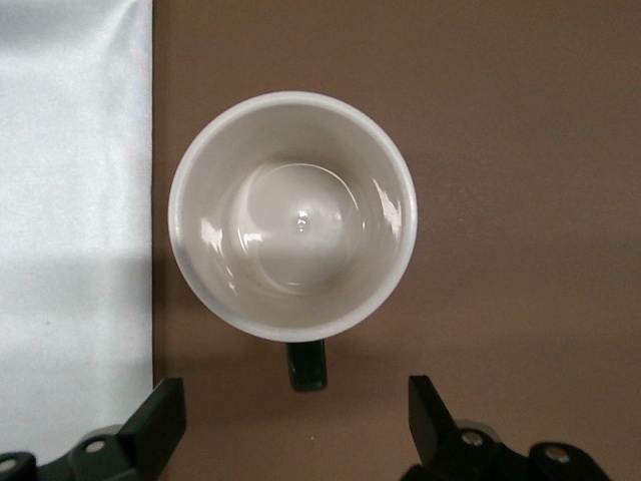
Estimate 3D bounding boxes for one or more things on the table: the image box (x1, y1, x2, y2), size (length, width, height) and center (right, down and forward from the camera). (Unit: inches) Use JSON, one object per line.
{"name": "white mug", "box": [168, 91, 418, 390], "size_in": [5.2, 4.0, 3.1], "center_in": [-0.7, 0.1, 7.7]}

